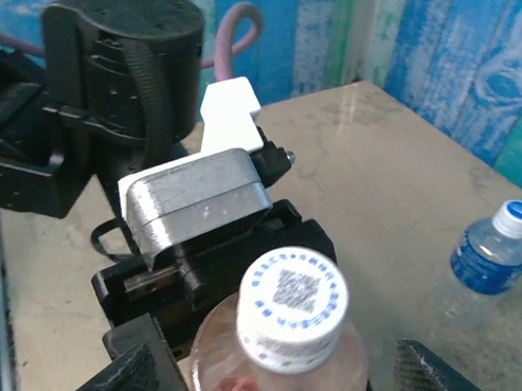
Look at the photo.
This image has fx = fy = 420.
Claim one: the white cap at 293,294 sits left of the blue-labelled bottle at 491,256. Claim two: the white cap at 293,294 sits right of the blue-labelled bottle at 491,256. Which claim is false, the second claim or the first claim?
the second claim

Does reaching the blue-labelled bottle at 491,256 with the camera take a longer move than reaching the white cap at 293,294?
yes

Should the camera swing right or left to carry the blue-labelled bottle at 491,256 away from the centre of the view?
left

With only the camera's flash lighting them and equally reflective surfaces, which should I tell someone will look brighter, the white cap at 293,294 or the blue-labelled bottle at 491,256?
the white cap

